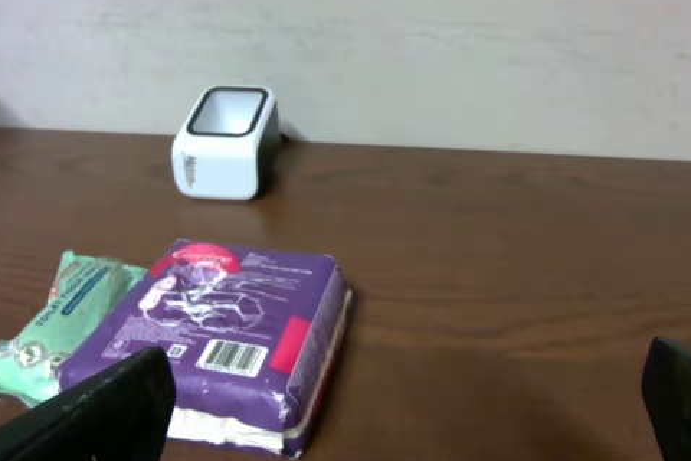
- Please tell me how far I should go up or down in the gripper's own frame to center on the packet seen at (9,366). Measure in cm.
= down 10.8
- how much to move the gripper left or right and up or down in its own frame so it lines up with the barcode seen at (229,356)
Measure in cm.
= left 8.7 and down 9.1
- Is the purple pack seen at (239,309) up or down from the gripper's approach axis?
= down
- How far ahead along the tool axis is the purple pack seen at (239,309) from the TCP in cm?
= 14.4
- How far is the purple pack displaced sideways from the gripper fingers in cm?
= left 9.1
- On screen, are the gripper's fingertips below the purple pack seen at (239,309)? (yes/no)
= Yes
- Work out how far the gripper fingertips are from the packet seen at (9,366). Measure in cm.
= 26.9
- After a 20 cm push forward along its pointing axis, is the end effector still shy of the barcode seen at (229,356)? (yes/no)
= No
